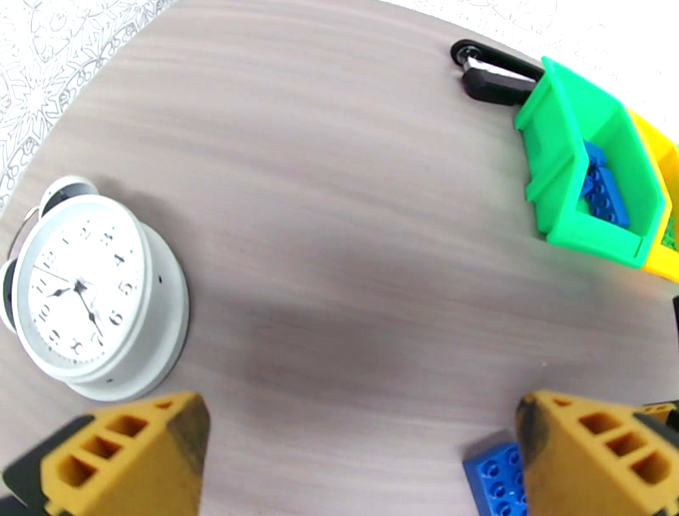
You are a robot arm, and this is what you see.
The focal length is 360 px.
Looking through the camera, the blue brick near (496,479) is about 16 centimeters away.
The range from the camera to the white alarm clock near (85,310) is 14 centimeters.
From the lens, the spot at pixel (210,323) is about 19 centimeters away.
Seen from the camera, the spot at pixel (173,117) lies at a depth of 25 centimeters.
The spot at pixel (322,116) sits 27 centimeters from the camera.
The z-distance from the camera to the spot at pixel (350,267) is 22 centimeters.
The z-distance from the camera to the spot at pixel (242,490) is 15 centimeters.
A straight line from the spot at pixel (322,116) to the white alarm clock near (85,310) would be 23 centimeters long.
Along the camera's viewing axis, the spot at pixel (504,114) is 33 centimeters out.
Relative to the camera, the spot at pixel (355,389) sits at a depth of 19 centimeters.
